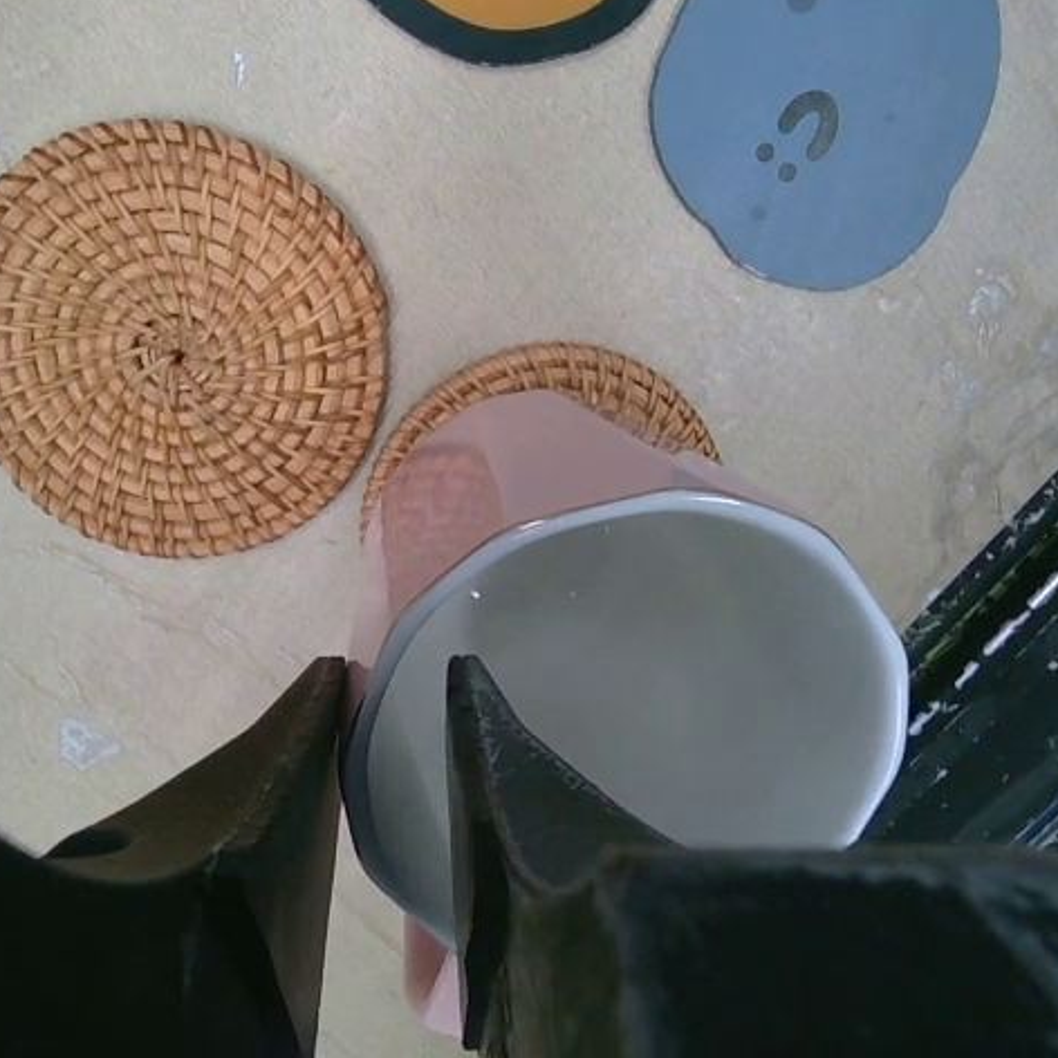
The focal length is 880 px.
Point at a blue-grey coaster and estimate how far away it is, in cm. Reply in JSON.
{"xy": [821, 106], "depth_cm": 20.8}
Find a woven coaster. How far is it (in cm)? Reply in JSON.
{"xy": [169, 305], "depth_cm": 21.2}
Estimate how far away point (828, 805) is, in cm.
14.4
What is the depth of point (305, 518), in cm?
23.1
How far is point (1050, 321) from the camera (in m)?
0.230
